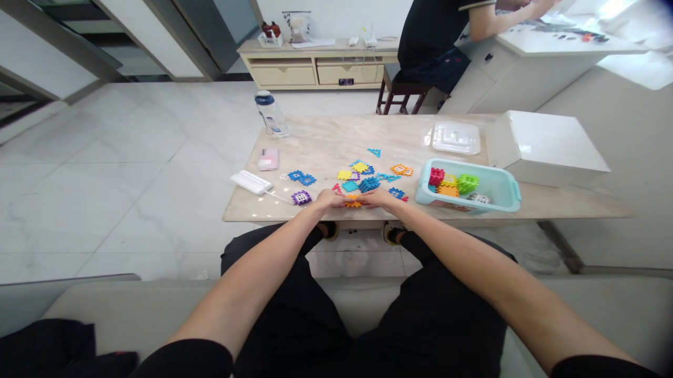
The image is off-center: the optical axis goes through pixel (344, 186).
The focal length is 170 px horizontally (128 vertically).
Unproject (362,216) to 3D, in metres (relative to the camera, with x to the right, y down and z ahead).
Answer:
(0.058, 0.130, 0.540)

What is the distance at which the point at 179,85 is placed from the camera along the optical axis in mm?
1851

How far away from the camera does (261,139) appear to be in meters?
0.741

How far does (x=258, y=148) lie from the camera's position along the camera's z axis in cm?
71.3

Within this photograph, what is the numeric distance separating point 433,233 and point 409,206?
8.7 cm

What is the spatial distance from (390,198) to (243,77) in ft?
8.275

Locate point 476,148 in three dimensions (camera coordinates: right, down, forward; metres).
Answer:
(0.545, -0.207, 0.690)

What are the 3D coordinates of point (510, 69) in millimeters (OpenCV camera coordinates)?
(737, -688, 739)

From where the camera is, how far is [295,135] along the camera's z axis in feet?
2.488

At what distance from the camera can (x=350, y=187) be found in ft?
1.949

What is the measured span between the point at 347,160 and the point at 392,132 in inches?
12.25

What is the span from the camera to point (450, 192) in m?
0.517

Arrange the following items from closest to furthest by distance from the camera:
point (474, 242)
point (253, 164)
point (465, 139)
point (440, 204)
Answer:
point (474, 242)
point (440, 204)
point (253, 164)
point (465, 139)

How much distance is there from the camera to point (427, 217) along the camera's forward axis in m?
0.332

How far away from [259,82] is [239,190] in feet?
5.418

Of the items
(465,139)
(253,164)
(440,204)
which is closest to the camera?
(440,204)

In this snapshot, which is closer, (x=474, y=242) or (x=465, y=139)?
(x=474, y=242)

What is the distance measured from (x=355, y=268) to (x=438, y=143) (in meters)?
0.887

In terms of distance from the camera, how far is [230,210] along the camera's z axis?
21.96 inches

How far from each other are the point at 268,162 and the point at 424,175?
565 millimetres

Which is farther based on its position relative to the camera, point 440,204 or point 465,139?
point 465,139

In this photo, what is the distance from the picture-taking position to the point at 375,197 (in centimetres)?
43.9
